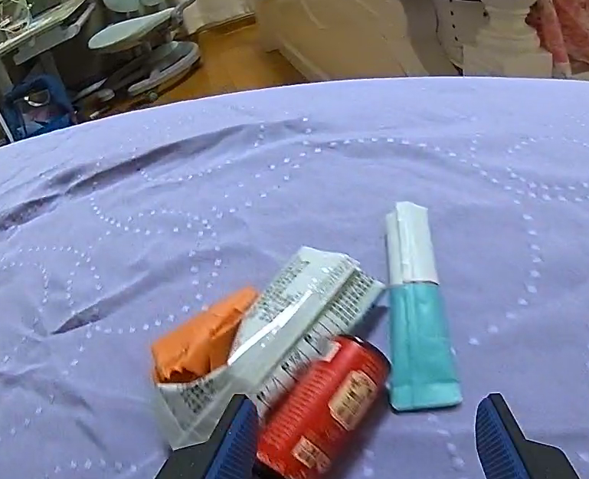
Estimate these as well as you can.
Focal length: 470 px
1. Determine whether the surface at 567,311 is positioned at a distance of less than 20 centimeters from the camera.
Yes.
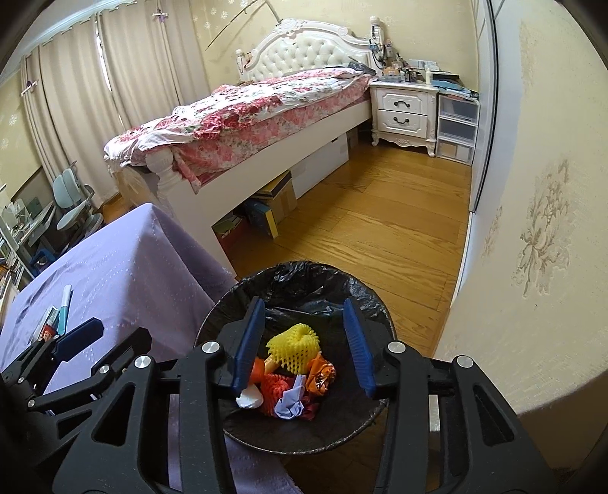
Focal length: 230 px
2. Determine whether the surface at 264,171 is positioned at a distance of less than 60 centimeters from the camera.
No.
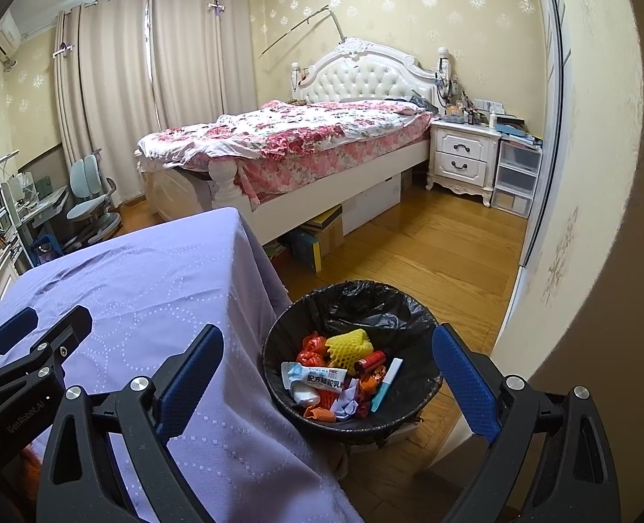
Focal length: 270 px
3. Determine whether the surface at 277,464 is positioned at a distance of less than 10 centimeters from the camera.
No.
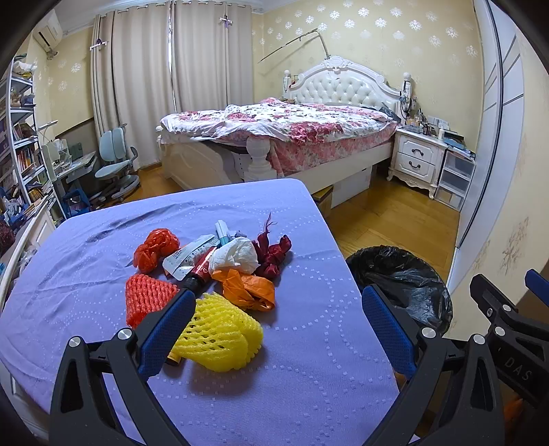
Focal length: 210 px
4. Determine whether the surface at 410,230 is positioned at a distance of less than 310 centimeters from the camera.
Yes.
